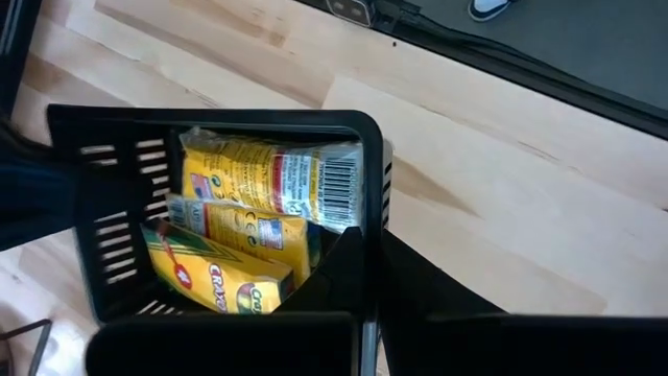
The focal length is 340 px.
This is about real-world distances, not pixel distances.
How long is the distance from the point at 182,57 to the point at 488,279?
16.35 inches

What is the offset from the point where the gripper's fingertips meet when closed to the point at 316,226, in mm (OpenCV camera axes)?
(-18, -5, 22)

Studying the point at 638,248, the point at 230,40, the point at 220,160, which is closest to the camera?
the point at 220,160

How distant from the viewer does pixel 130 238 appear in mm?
170

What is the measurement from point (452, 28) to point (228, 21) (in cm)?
24.4

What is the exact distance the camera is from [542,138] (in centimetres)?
30.1

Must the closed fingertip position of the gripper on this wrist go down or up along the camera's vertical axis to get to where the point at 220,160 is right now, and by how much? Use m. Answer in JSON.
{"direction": "up", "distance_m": 0.032}

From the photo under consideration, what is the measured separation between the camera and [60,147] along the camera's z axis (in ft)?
0.477

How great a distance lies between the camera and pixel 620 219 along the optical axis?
28.8 cm

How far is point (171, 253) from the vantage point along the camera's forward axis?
0.161m

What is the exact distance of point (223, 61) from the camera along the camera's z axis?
1.261 ft

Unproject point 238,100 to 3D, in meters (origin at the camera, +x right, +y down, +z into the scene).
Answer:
(-0.110, -0.102, 0.382)

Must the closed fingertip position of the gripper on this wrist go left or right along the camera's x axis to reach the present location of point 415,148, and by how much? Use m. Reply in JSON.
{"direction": "right", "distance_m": 0.068}

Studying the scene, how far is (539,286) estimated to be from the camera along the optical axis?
12.12 inches

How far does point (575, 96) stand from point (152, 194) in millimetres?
337

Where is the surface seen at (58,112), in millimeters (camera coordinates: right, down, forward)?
(-117, -33, 141)

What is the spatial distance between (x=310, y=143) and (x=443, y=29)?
247 millimetres

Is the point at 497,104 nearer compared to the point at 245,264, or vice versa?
the point at 245,264

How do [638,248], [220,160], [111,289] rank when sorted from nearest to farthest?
1. [220,160]
2. [111,289]
3. [638,248]

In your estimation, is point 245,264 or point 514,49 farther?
point 514,49

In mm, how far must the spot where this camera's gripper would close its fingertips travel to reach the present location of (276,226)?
45

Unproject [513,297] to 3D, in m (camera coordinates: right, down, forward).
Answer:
(0.166, 0.099, 0.314)

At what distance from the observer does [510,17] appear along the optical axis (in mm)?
303

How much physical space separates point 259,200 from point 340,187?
37 millimetres

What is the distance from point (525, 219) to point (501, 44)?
0.530 feet

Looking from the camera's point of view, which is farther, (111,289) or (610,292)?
(610,292)

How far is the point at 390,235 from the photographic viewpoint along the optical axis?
10.0 cm
